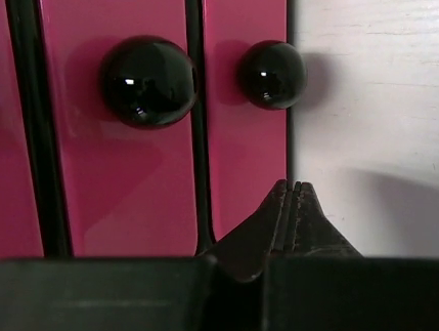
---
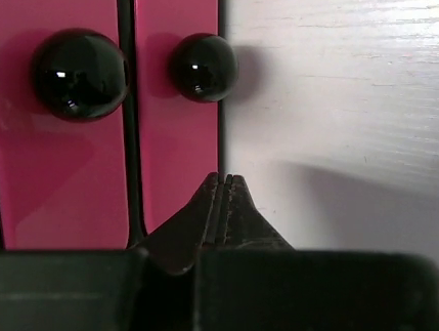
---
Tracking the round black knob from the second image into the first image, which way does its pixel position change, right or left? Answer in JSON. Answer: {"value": "right"}
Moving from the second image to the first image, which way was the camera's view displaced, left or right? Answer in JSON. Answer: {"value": "left"}
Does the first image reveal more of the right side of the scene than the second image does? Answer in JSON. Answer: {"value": "no"}
